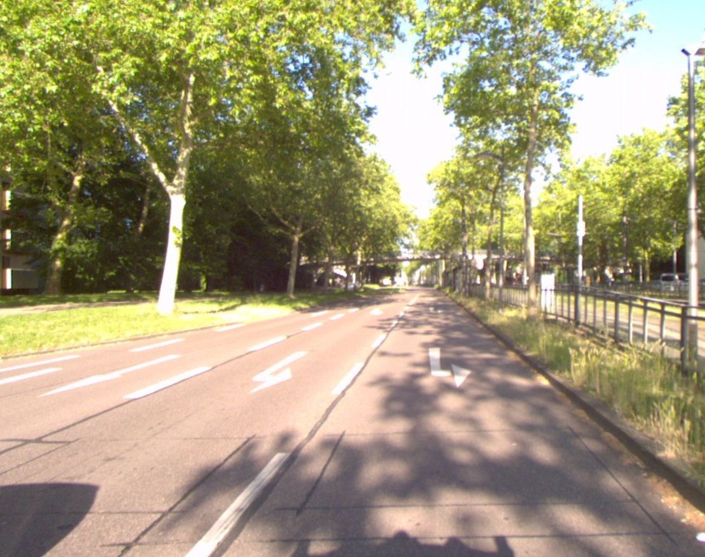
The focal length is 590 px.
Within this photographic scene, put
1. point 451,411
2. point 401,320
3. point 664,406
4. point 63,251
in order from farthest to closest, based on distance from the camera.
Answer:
point 63,251
point 401,320
point 451,411
point 664,406

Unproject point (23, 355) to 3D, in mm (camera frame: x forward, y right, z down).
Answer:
(14608, -7523, 1783)

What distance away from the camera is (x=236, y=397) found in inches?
366

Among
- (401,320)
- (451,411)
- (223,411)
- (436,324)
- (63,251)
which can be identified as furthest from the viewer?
(63,251)

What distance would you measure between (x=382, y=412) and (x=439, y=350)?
20.4ft

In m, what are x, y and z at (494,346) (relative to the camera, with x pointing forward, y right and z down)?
(13.86, 3.43, 1.63)

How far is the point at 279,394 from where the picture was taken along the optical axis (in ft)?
30.8

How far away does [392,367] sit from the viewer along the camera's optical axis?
11.5 metres

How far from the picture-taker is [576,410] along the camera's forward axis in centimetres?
662

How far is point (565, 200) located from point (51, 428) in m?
52.5

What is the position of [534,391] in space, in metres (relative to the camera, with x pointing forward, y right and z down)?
(8.40, 2.68, 1.64)

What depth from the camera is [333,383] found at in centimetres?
1004

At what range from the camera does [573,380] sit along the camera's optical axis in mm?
7783

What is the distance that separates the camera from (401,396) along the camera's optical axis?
28.2 ft

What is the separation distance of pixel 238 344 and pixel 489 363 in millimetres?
8244

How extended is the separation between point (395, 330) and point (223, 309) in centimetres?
1272

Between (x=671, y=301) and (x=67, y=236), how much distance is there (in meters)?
31.6

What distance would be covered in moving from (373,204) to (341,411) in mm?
42616

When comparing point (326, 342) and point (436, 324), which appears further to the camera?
point (436, 324)

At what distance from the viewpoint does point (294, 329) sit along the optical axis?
2158 cm

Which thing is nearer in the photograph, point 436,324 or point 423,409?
point 423,409

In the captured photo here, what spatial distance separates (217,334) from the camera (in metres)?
20.5

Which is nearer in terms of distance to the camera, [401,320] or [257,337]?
[257,337]
